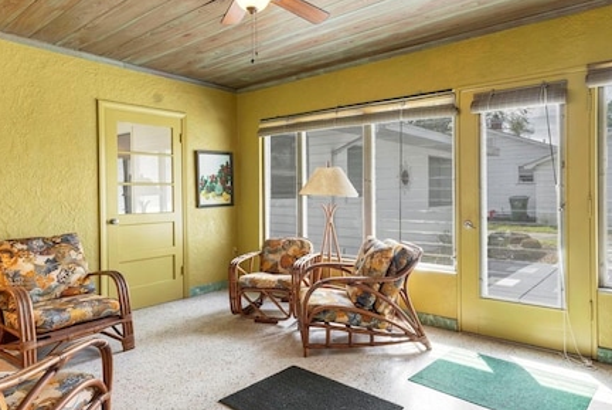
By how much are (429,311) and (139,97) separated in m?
3.71

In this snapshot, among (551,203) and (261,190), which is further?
(261,190)

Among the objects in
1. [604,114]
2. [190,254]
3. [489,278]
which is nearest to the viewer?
[604,114]

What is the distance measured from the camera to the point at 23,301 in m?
2.62

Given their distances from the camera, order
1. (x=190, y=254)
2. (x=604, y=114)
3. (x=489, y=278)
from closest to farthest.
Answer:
(x=604, y=114)
(x=489, y=278)
(x=190, y=254)

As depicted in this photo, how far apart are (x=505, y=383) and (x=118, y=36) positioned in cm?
403

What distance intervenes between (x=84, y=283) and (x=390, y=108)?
315 centimetres

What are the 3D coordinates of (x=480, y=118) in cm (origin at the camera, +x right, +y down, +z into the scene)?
(150, -74, 323)

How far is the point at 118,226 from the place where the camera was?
4158mm

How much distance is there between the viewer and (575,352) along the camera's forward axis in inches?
111

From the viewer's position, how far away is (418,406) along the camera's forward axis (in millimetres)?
2232

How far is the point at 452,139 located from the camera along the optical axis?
11.2 feet

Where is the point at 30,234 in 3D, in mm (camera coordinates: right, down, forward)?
(-2472, 261, 3617)

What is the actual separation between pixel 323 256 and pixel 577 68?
2.62m

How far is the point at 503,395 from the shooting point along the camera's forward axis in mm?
2321

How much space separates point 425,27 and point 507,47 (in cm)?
68

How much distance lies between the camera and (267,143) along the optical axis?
16.2 feet

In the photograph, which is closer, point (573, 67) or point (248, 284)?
point (573, 67)

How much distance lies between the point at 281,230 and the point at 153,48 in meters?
2.43

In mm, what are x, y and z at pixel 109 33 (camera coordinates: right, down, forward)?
(-1670, -1471, 3365)

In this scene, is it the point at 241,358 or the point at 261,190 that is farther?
the point at 261,190

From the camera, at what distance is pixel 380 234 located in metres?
3.97

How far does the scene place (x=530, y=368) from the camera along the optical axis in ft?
8.74
